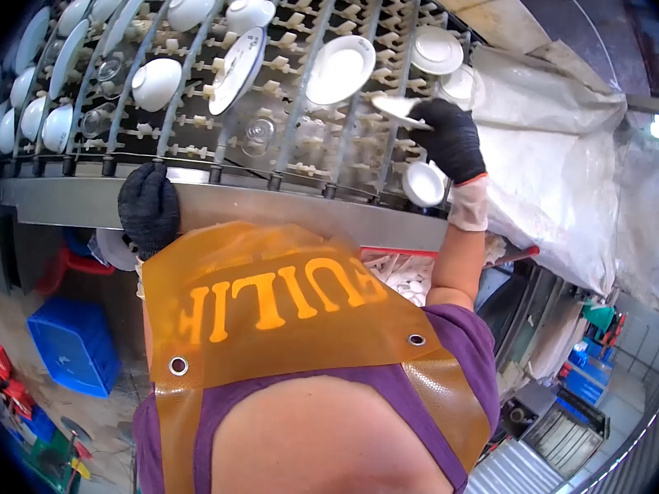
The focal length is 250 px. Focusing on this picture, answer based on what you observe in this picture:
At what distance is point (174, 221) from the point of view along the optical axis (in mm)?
309

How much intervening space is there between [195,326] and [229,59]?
0.41 meters

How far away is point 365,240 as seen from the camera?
492 mm

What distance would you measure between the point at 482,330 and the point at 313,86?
1.525 feet

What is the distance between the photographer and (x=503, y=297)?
1440mm

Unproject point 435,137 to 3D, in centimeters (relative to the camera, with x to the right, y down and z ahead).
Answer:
(13.6, -14.3, 28.6)

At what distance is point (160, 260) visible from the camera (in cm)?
24.3

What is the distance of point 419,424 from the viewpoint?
135 mm

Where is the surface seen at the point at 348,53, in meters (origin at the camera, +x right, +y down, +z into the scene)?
(0.029, -0.337, 0.345)

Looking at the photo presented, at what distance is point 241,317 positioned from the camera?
189 millimetres

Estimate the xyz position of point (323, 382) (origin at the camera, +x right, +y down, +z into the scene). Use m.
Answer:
(-0.005, 0.085, 0.143)

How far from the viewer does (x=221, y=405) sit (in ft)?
0.42

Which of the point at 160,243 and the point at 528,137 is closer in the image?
the point at 160,243

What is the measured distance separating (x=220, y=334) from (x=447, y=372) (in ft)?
0.58

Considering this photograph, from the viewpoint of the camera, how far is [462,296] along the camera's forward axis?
1.134ft

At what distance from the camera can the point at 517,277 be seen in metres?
1.28

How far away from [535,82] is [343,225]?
691 mm

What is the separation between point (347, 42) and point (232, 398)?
0.51 m

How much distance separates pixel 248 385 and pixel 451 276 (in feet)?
1.09
